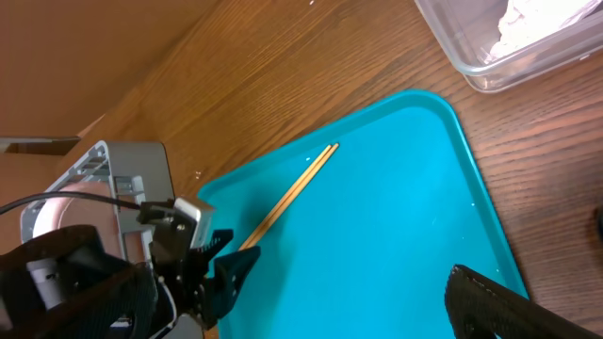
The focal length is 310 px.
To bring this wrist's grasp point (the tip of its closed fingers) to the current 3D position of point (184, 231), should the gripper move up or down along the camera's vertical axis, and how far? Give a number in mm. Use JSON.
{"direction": "down", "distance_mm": 26}

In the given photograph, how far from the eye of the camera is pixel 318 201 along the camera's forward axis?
1.282ft

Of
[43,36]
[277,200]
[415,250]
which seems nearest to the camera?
[415,250]

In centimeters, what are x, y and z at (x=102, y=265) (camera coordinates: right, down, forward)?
(-15.7, 7.7, 24.2)

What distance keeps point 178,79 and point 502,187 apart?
536 millimetres

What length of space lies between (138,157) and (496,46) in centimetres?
54.0

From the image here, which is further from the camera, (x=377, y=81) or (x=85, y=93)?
(x=85, y=93)

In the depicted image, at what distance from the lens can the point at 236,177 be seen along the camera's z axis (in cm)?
46.6

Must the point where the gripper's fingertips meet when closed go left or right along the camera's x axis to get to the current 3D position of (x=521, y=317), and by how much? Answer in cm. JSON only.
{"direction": "right", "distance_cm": 4.7}

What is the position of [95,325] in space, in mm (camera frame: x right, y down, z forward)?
(-47, 36, 69)

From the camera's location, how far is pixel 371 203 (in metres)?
0.351

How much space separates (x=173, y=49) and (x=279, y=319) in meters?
0.509

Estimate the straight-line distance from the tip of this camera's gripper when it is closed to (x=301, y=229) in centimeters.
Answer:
31.4

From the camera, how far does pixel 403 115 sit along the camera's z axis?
33.3 cm

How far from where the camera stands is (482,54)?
28.8 centimetres

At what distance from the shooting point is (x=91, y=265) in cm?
23.5

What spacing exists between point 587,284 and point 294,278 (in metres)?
0.296

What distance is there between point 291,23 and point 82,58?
15.87 inches

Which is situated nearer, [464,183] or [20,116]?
[464,183]

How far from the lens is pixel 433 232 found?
31.3 cm

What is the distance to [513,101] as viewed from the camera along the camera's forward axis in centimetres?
27.9

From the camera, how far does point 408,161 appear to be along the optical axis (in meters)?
0.329

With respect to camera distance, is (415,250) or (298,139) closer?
(415,250)

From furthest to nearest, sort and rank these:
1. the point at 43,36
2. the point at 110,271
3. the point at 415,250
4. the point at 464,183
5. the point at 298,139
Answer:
the point at 43,36 → the point at 298,139 → the point at 415,250 → the point at 464,183 → the point at 110,271

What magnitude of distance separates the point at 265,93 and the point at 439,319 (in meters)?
0.355

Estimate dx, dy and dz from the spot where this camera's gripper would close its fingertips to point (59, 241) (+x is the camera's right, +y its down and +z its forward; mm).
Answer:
(-187, 23, 142)

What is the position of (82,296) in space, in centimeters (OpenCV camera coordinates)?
(-5.0, 3.0, 7.0)
